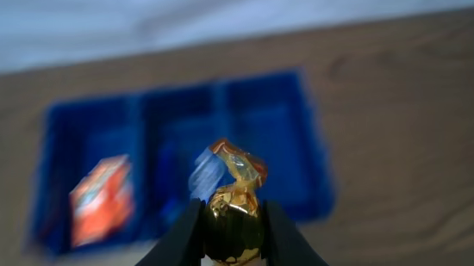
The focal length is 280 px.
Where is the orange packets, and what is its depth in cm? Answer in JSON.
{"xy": [101, 200], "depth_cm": 32.2}
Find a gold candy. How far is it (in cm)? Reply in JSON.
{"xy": [233, 207], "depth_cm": 8.0}
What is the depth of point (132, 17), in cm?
39.8
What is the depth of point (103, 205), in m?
0.32
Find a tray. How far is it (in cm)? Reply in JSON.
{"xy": [275, 102], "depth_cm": 39.4}
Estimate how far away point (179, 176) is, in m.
0.36
